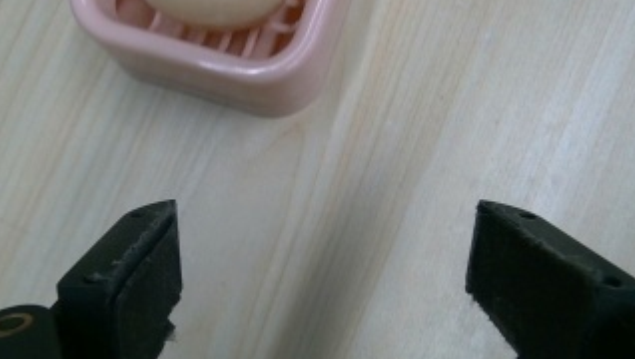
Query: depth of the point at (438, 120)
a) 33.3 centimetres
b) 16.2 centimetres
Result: b)
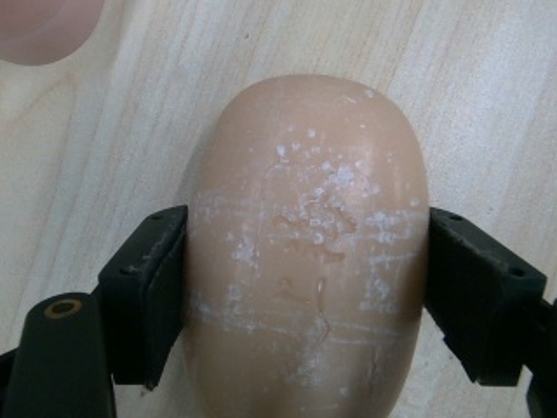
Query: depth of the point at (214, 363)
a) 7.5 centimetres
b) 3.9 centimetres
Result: a)
